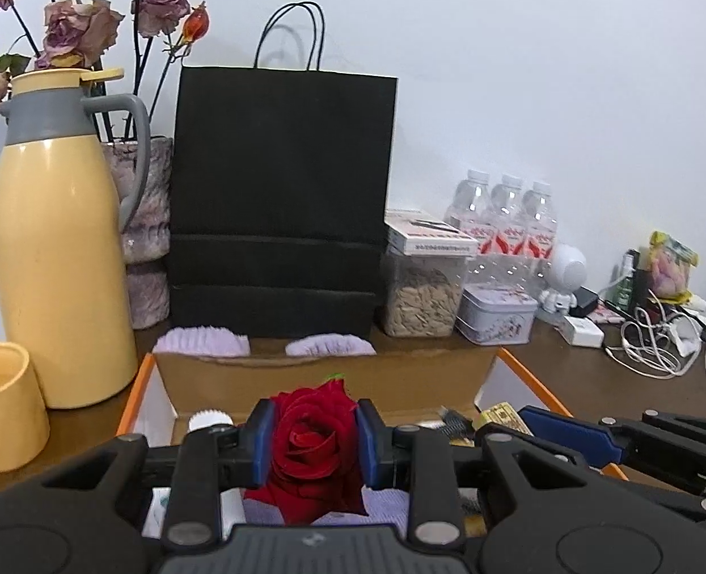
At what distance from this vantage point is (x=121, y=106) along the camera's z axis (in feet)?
0.973

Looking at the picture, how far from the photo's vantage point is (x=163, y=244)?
1.525 ft

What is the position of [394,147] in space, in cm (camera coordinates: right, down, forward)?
(6.2, -20.1, 58.4)

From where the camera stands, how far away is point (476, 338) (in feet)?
1.830

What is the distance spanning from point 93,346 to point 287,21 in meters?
0.475

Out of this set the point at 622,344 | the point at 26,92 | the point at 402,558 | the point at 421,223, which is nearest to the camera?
the point at 402,558

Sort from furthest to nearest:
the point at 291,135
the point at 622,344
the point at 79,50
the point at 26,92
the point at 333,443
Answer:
the point at 622,344
the point at 291,135
the point at 79,50
the point at 26,92
the point at 333,443

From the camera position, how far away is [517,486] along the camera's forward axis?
0.072m

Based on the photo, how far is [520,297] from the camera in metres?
0.576

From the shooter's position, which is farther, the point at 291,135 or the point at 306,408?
the point at 291,135

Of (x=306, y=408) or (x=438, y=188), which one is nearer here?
(x=306, y=408)

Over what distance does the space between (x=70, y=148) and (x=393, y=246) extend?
14.38 inches

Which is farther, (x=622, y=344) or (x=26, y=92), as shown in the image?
(x=622, y=344)

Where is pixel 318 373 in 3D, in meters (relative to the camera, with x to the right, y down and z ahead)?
(-0.029, 0.075, 0.358)

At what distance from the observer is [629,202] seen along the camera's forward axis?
0.693m

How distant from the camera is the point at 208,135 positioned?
433mm

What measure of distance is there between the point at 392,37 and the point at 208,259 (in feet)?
1.307

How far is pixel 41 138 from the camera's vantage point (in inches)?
10.39

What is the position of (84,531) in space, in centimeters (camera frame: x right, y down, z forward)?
(-4.2, 3.9, 4.8)

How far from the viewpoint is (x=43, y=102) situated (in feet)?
0.841

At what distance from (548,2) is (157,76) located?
623 millimetres

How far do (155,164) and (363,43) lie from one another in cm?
32.5

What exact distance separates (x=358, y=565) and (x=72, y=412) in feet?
1.262
